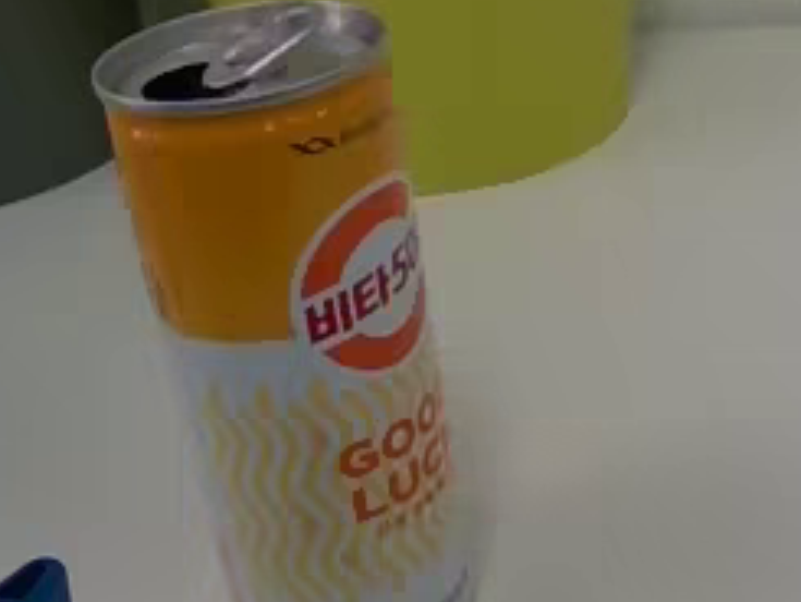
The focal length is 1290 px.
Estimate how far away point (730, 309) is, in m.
0.384
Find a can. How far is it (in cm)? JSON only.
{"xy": [269, 197], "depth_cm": 21.0}
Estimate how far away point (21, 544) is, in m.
0.315
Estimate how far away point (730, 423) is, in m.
0.333
